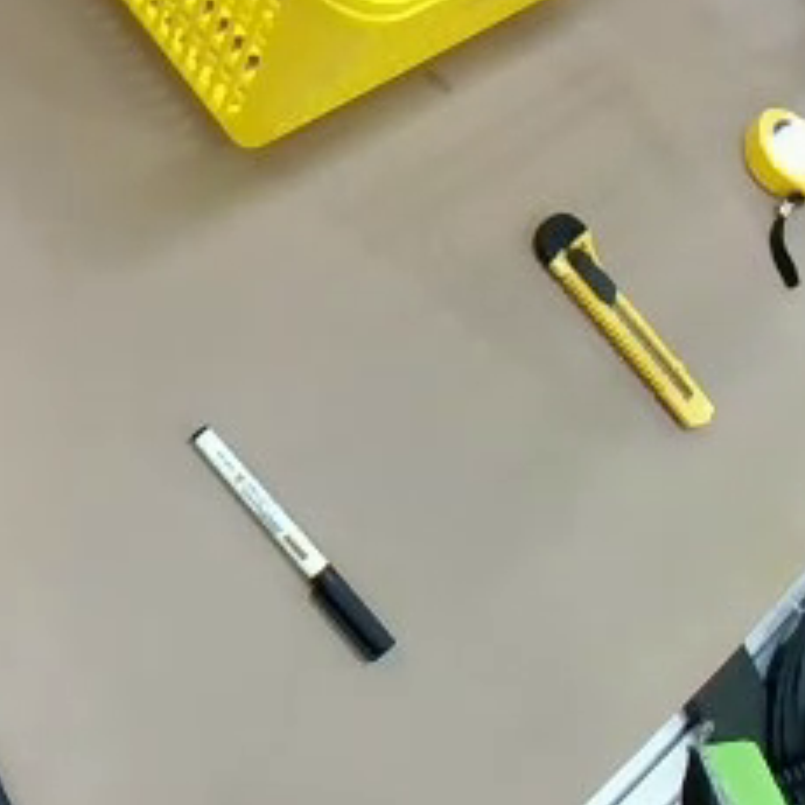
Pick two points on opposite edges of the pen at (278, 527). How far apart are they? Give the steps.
True span ≈ 13.7 cm
Endpoints: (198, 431), (384, 654)
Span in pixels = √((384 − 198)² + (654 − 431)²) = 290 px
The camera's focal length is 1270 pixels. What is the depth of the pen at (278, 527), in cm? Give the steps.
Distance from the camera = focal length × true span ÷ span in pixels = 1270 × 13.7 ÷ 290 = 60.0 cm
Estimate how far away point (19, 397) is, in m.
0.581
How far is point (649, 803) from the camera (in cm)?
77.3
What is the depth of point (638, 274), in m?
0.713
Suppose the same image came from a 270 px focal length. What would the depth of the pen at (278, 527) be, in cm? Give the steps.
Distance from the camera = focal length × true span ÷ span in pixels = 270 × 13.7 ÷ 290 = 12.8 cm
